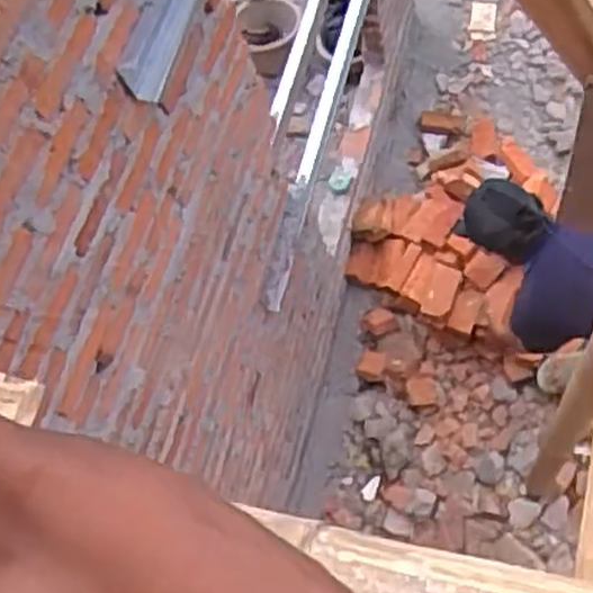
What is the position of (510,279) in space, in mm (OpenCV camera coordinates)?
(643, -50, 2443)

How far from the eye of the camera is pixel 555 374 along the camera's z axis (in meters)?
2.379

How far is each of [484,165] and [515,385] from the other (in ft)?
2.341

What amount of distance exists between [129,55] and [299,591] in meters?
1.001

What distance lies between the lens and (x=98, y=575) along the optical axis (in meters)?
0.290

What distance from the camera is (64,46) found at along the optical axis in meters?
1.034

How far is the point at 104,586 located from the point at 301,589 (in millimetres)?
60

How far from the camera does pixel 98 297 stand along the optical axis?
1.233 metres

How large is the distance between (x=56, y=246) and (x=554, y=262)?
104.2 cm

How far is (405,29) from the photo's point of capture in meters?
2.800

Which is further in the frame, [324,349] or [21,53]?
[324,349]

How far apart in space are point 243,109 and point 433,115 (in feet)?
4.482

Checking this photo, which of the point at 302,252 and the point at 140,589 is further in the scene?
the point at 302,252

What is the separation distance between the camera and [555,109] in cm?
267.6

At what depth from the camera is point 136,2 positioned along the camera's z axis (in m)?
1.158

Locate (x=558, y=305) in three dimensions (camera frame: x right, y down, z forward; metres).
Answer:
(0.583, 0.021, 1.797)

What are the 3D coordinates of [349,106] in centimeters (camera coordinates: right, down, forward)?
(18.1, -65.3, 278.8)

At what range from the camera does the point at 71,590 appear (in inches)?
11.42

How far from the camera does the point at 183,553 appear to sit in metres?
0.288

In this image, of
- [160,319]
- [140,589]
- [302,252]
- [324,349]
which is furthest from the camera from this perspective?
[324,349]

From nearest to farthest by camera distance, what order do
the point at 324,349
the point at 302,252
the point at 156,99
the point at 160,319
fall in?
the point at 156,99 → the point at 160,319 → the point at 302,252 → the point at 324,349

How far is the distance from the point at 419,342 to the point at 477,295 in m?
0.253
